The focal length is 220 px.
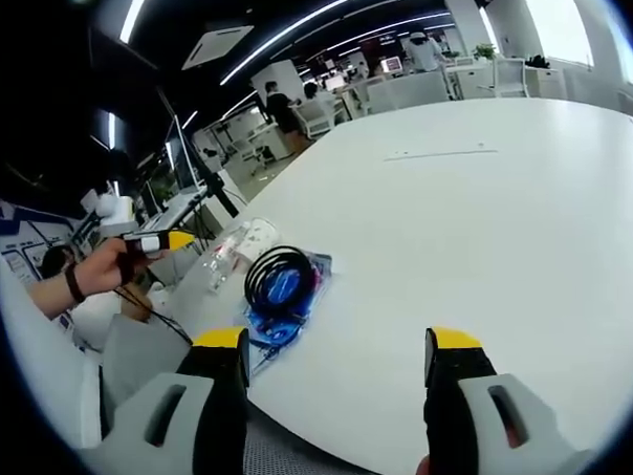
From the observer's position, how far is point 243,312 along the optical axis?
31.1 cm

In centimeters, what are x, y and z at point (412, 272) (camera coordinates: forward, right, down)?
(25.4, 11.8, 4.4)

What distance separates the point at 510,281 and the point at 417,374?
0.144 m

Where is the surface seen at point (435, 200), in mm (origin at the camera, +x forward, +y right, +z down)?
(328, 197, -61)

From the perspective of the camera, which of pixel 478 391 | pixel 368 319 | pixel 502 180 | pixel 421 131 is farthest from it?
pixel 421 131

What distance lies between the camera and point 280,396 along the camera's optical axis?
202 mm

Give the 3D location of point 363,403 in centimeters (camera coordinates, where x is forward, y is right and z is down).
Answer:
(16.4, 4.1, 15.9)

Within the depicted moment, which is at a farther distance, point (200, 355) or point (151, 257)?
point (151, 257)

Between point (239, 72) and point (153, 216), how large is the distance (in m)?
4.578

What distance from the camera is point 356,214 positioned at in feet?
1.322

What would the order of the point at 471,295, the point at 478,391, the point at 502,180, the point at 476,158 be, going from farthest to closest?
1. the point at 476,158
2. the point at 502,180
3. the point at 471,295
4. the point at 478,391

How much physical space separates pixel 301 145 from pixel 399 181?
3783mm

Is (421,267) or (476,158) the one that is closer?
(421,267)

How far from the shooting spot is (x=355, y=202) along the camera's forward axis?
434 millimetres

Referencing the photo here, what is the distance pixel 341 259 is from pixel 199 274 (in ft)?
1.318

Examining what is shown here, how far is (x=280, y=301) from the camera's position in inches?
11.21

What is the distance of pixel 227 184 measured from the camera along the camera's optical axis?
2056 mm

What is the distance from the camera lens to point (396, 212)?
0.352 m

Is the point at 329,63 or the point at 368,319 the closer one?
the point at 368,319

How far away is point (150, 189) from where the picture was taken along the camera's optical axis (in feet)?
3.705

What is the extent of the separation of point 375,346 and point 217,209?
183.2 cm

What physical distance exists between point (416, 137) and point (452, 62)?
3.856 meters

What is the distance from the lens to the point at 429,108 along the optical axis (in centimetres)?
75.7
